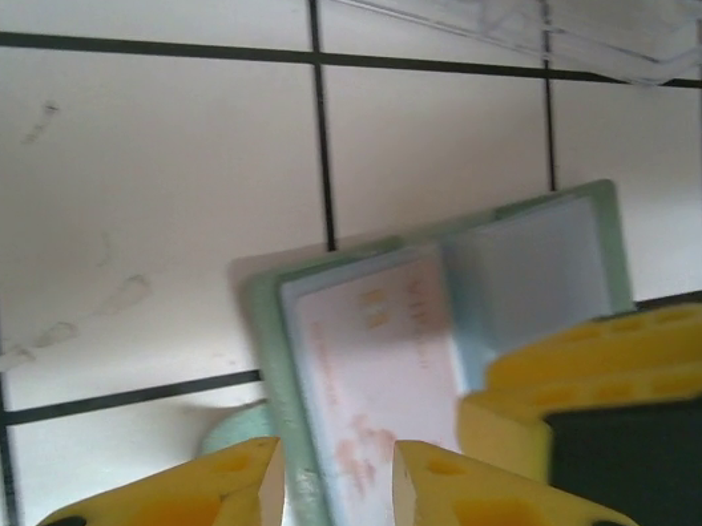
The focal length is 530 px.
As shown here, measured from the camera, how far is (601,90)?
22.7cm

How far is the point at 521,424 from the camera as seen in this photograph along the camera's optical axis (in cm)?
10.8

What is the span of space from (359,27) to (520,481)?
0.153 metres

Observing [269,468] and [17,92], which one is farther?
[17,92]

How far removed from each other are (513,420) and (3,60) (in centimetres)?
15.4

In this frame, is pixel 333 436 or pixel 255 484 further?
pixel 333 436

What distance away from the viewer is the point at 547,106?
0.703 ft

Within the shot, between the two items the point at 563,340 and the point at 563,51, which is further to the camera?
the point at 563,51

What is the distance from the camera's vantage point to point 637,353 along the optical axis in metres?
0.136

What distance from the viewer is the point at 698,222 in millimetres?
257

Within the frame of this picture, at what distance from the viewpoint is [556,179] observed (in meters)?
0.217

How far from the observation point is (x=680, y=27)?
9.75 inches

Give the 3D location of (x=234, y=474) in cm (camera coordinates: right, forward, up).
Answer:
(-1.7, 7.4, -3.1)

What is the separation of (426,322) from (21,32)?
0.151 meters

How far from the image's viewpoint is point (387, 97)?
18.3cm

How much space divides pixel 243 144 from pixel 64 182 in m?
0.052

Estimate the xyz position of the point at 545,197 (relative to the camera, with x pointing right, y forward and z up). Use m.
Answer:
(0.078, 0.215, 0.026)

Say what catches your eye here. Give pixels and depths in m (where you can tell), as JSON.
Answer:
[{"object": "pale card", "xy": [367, 403], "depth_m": 0.181}, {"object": "clear tray", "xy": [467, 4]}]
